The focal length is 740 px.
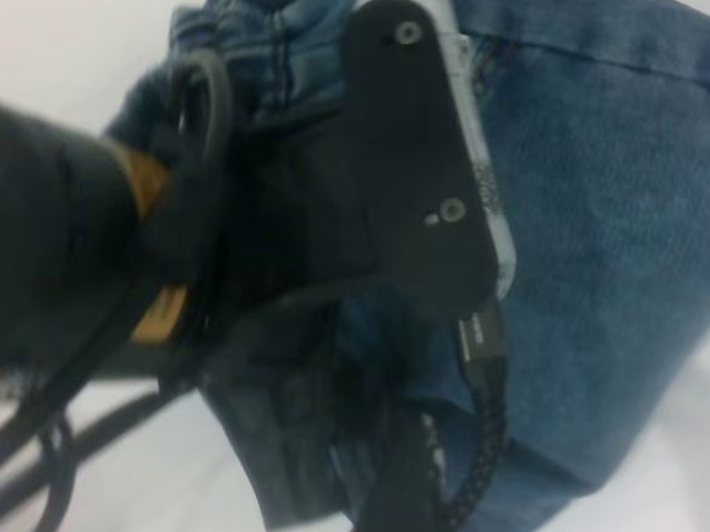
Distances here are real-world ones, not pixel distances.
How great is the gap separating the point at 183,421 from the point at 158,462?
27 mm

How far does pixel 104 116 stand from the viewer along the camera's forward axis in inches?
16.57

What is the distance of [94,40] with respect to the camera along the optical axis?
1.410ft

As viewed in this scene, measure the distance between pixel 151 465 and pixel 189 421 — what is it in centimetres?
3.4

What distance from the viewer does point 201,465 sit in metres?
0.37

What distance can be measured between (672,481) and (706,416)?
0.086ft

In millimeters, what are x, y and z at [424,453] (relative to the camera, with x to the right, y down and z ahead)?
(10, 28, 110)

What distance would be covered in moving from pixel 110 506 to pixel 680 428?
28.5 cm

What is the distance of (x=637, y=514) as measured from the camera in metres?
0.27

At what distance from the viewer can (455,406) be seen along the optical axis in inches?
9.20

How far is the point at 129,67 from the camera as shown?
0.41 metres

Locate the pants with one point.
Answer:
[617, 208]

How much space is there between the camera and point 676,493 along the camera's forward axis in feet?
0.86

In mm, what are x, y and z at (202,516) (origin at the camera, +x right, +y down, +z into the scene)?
(-74, 122, 363)

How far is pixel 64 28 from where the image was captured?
44.4cm
